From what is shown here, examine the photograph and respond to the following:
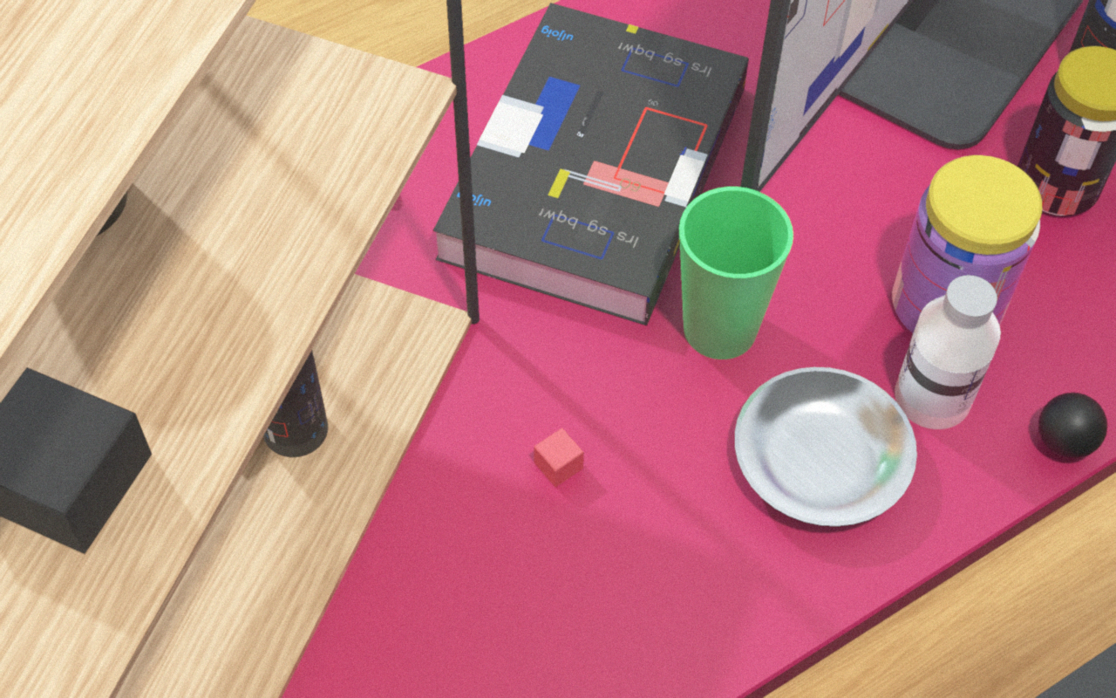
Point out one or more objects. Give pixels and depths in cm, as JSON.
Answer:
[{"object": "bowl", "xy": [826, 446], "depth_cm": 107.5}, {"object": "book", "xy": [595, 161], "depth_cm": 116.2}]

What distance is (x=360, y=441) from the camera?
107.1 centimetres

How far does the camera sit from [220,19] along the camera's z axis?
632 mm

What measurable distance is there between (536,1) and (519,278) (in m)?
1.422

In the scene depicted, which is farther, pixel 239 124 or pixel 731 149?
pixel 731 149

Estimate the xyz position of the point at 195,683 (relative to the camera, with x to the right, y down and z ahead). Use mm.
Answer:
(-215, 199, 981)

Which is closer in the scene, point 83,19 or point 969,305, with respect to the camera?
point 83,19

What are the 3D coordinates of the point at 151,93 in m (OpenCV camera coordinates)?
(-0.151, -0.095, 0.612)

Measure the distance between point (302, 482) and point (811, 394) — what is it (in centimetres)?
33.6

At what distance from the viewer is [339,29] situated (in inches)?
96.41

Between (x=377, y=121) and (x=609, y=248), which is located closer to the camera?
(x=377, y=121)

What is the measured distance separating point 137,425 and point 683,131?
0.533 metres

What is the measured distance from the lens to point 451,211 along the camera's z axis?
3.730ft

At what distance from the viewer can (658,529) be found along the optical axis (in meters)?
1.046

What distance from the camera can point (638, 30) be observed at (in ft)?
4.036

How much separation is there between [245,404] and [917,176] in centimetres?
59.0

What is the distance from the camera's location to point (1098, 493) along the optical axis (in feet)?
6.691

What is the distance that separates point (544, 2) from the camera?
8.143ft
